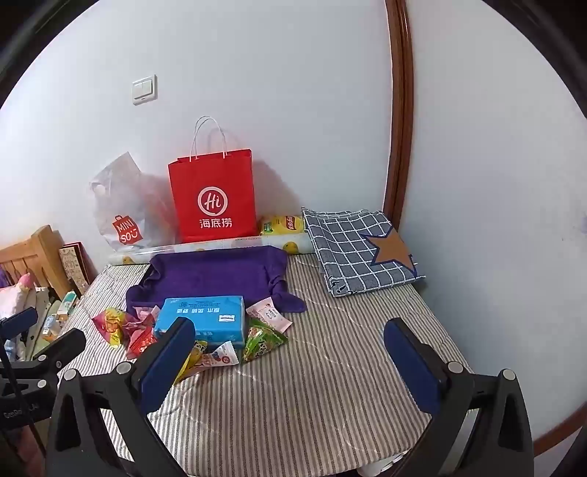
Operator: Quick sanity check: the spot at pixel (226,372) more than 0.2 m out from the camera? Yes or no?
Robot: Yes.
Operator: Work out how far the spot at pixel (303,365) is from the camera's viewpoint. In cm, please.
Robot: 33.6 cm.
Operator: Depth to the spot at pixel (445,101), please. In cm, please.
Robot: 37.8 cm.
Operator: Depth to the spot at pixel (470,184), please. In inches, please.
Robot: 14.9 in.
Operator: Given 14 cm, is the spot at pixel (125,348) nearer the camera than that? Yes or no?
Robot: No.
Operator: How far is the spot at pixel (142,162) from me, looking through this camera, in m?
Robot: 0.572 m.
